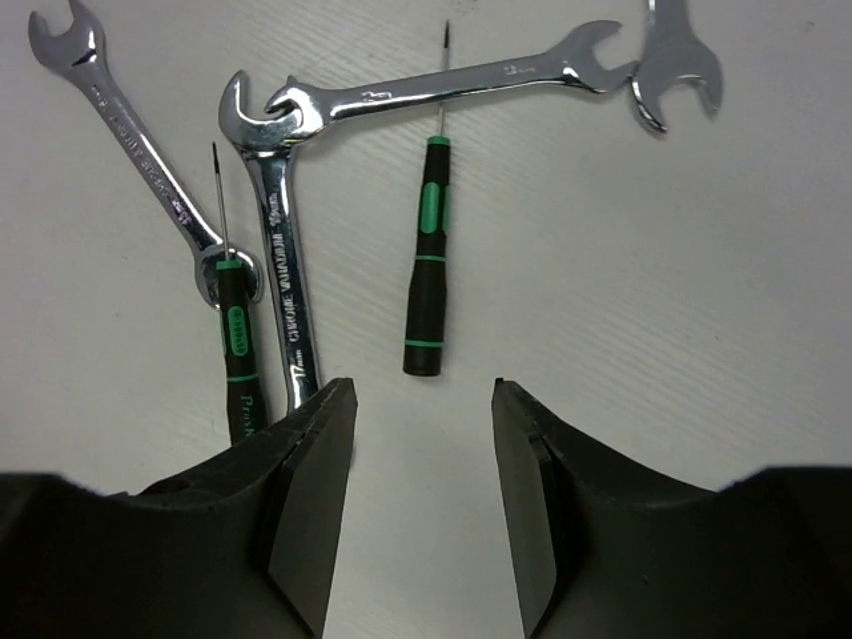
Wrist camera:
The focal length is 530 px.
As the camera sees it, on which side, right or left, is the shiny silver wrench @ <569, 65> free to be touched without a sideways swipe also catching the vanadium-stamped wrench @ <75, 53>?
right
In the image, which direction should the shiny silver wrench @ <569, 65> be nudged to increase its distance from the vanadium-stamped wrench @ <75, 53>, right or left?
right
